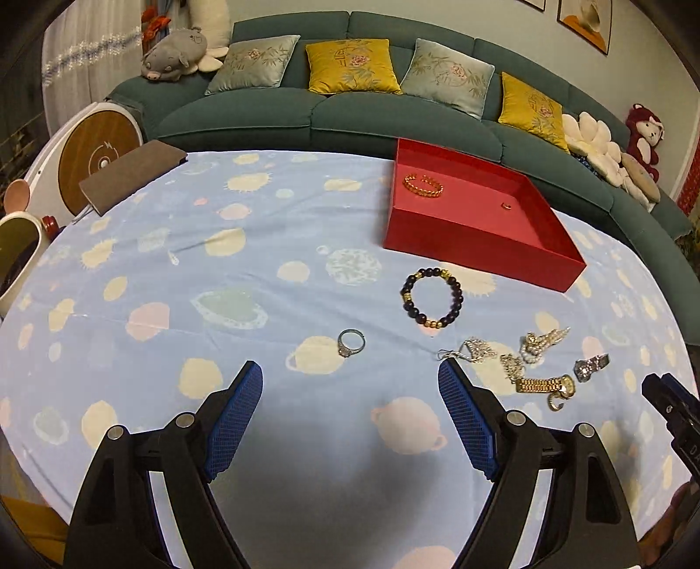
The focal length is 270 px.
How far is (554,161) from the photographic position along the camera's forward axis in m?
0.785

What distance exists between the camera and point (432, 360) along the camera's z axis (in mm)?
195

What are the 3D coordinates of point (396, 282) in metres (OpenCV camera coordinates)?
(0.040, -0.010, 0.241)

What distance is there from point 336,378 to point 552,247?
33.2 centimetres

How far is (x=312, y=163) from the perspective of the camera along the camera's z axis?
0.391 m

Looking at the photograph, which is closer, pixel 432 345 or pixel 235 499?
pixel 235 499

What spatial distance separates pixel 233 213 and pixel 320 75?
109.2 centimetres

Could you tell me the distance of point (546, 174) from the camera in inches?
30.78

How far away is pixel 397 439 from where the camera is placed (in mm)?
155

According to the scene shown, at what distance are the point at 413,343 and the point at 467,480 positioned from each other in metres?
0.112

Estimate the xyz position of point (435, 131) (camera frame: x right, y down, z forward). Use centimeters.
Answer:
(29.0, -56.4, 78.4)

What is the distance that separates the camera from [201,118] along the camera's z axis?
78.2 centimetres

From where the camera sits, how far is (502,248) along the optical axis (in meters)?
0.236

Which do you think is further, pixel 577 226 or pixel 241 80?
pixel 241 80

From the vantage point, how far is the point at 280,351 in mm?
188

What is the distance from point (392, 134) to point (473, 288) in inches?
30.21

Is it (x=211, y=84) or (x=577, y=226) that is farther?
(x=211, y=84)
